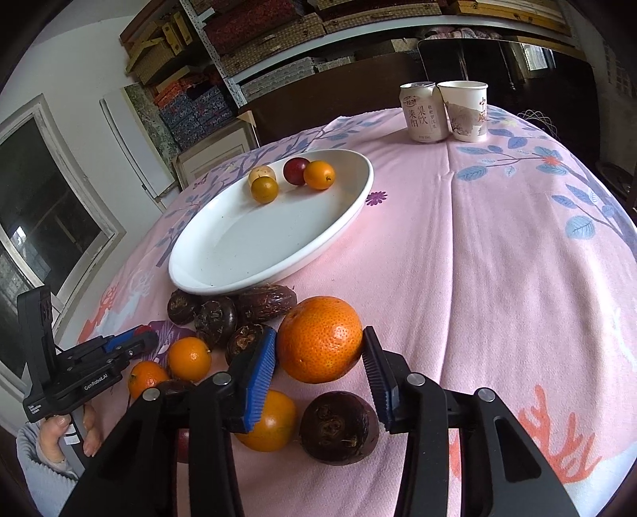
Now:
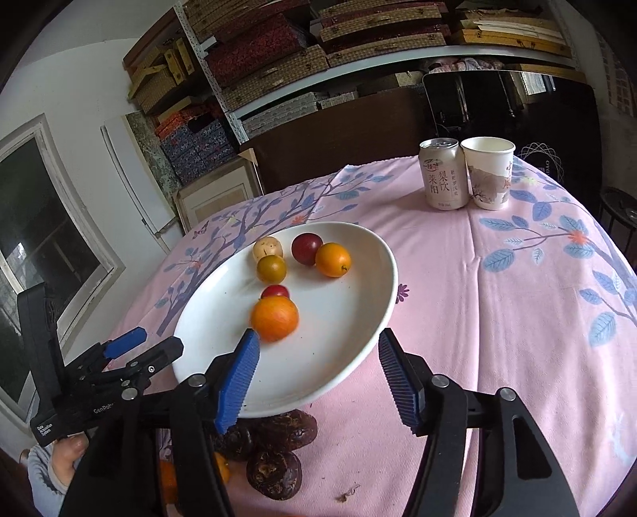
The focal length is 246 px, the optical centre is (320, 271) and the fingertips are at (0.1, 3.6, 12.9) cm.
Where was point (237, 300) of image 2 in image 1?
[233, 219]
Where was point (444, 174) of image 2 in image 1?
[421, 108]
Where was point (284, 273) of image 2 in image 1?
[276, 192]
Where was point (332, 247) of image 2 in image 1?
[318, 163]
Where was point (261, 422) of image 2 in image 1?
[243, 292]
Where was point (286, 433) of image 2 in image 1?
[265, 295]
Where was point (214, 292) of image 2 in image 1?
[212, 216]
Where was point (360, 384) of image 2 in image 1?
[340, 265]
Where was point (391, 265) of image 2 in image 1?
[368, 168]
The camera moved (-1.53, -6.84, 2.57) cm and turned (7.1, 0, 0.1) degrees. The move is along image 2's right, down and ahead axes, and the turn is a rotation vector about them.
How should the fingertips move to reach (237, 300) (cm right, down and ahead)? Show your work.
Same point in image 1: (233, 219)
Lens distortion: too large to triangulate
Estimated depth ≈ 30.6 cm
Right of the camera ≈ -10.7 cm
Down from the camera ≈ 3.7 cm
From the fingertips = (right, down, depth) - fingertips = (-10.7, 3.7, 30.6) - (0.1, 3.6, 12.9) = (-10.8, 0.1, 17.7) cm
If I closed now, would that point be between the fingertips? no
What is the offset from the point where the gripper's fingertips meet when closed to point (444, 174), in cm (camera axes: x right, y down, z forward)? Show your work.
Same point in image 1: (421, 108)
Lens distortion: too large to triangulate
Estimated depth ≈ 26.2 cm
Right of the camera ≈ 15.5 cm
Down from the camera ≈ -12.2 cm
From the fingertips = (right, down, depth) - fingertips = (15.5, -12.2, 26.2) - (0.1, 3.6, 12.9) = (15.4, -15.8, 13.3) cm
If I closed now, would that point be between the fingertips? no
